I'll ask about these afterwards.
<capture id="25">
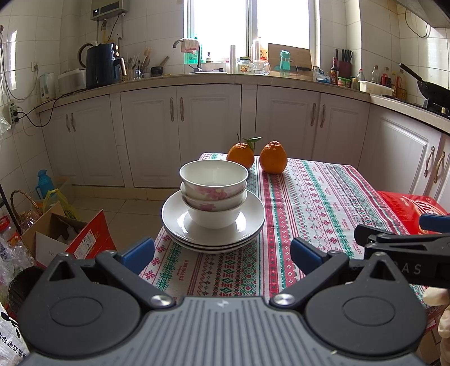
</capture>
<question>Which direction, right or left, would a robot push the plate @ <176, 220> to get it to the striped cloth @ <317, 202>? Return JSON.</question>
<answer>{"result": "right"}</answer>
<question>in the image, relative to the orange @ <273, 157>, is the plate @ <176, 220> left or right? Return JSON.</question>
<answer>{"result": "left"}</answer>
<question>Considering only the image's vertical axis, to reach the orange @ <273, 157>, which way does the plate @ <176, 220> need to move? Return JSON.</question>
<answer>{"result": "up"}</answer>
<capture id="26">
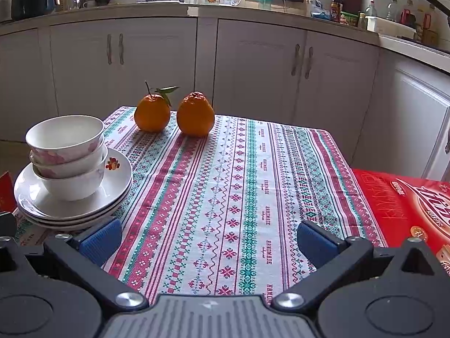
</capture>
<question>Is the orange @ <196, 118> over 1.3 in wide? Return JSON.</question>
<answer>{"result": true}</answer>
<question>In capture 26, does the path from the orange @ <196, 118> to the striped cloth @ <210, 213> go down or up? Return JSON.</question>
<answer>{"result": "down"}</answer>
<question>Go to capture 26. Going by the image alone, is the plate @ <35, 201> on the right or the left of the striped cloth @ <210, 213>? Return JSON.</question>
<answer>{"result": "left"}</answer>
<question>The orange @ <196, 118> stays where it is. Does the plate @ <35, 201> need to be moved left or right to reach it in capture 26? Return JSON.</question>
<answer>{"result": "right"}</answer>
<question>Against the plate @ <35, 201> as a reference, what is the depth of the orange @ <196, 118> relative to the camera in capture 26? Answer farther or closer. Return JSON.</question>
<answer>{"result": "farther"}</answer>
